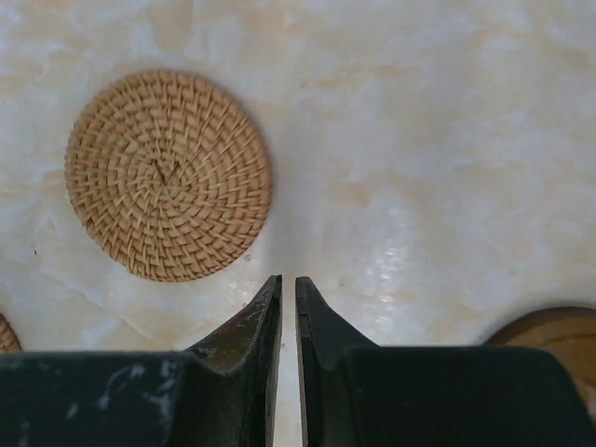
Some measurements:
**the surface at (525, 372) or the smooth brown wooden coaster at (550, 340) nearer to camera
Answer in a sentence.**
Between the smooth brown wooden coaster at (550, 340) and the surface at (525, 372), the nearer to the camera turns out to be the surface at (525, 372).

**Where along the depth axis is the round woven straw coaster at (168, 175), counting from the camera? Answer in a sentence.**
In this image, the depth of the round woven straw coaster at (168, 175) is roughly 6.7 inches.

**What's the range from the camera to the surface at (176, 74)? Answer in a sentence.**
The z-distance from the camera to the surface at (176, 74) is 6.5 inches.

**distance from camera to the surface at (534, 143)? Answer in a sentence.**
The z-distance from the camera to the surface at (534, 143) is 6.7 inches.

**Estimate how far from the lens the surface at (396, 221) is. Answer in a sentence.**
From the viewpoint of this photo, the surface at (396, 221) is 7.1 inches away.

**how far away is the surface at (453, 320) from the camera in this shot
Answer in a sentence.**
Along the camera's viewing axis, the surface at (453, 320) is 7.5 inches out.

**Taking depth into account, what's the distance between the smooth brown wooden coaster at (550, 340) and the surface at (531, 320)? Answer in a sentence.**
The distance separating the smooth brown wooden coaster at (550, 340) and the surface at (531, 320) is roughly 0.5 inches.

